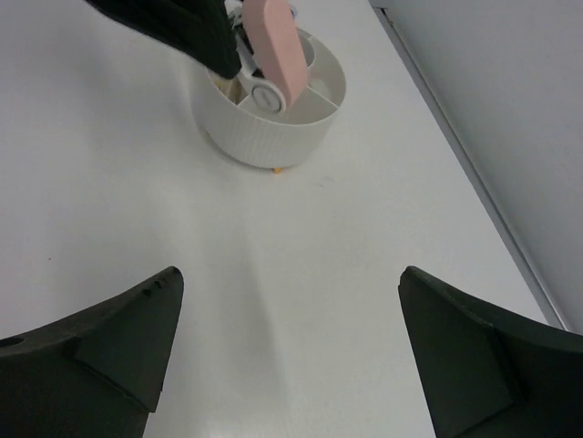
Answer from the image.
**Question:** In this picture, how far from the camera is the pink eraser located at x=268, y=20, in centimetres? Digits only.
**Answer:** 17.3

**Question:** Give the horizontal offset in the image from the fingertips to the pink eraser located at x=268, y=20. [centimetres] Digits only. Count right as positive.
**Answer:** -1.1

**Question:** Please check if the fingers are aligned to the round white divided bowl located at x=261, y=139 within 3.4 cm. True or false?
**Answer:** False

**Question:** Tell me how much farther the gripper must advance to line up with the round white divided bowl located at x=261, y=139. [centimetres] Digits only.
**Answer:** 20.8

